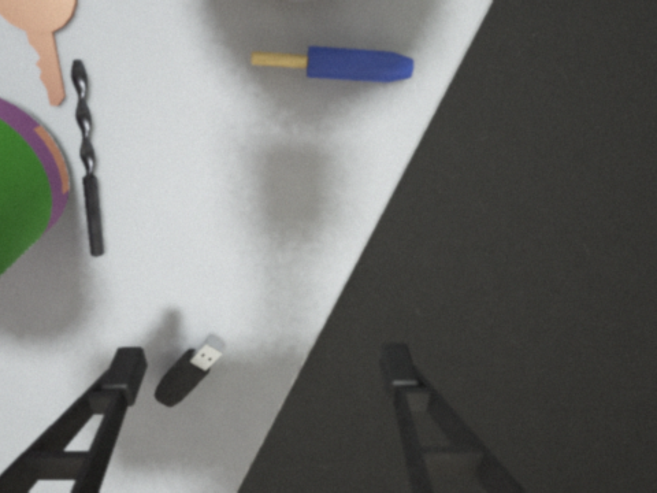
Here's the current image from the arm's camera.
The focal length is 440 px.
I need to know if the key at (41, 36) is closer than 2.1 in to the camera.
=> No.
Which lies at a shorter distance from the camera: point (538, 18) or the plug at (188, 373)?
=> The plug at (188, 373).
By how much does the camera's distance to point (327, 471) exceed its distance to point (41, 48) in inches? Roughly is fine.
=> About 42 in.
Quick check: how far is the plug at (188, 373) from point (41, 48) in inches? Roughly is fine.
=> About 5 in.
